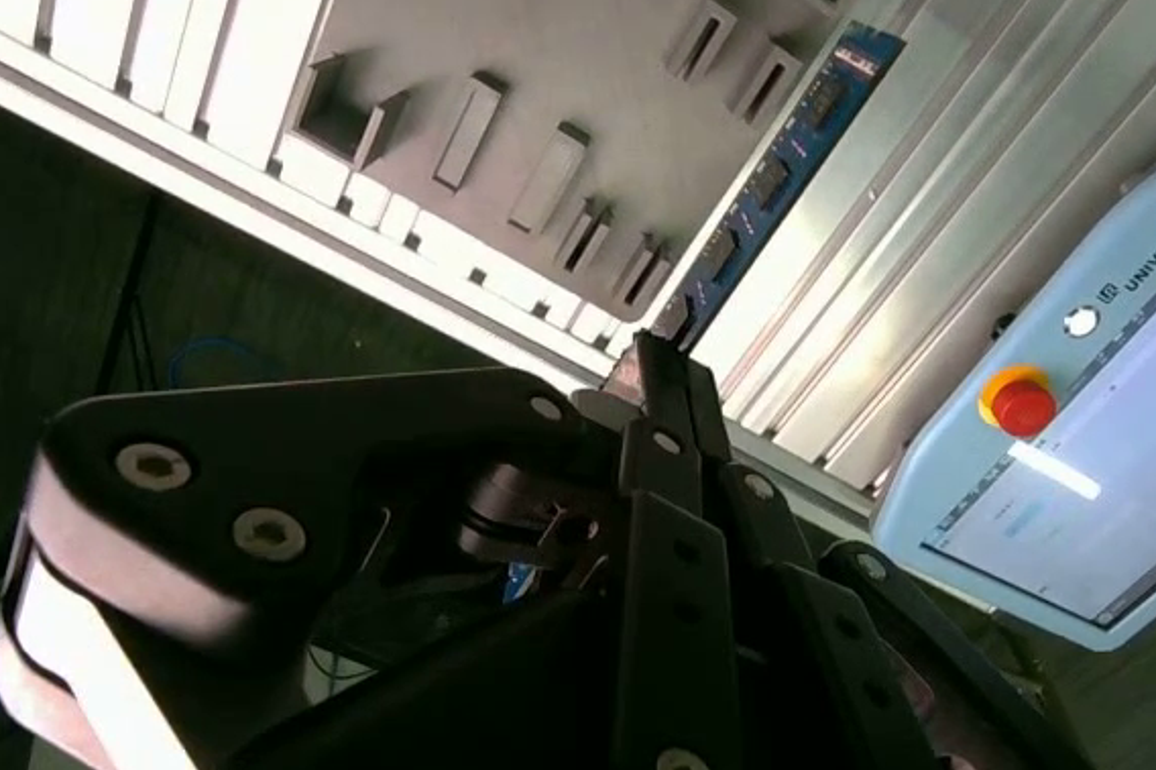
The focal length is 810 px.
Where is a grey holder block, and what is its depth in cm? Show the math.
Location: (711, 27)
Edge pixels: (678, 76), (724, 6)
Apparent size = √((724 - 678)² + (76 - 6)²) = 84 px
Real size ≈ 3.7 cm
Distance from the camera = focal length × real size / apparent size = 810 × 3.7 / 84 = 35.7 cm
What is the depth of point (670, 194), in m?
0.417
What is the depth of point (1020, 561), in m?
0.498
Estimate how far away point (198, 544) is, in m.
0.070
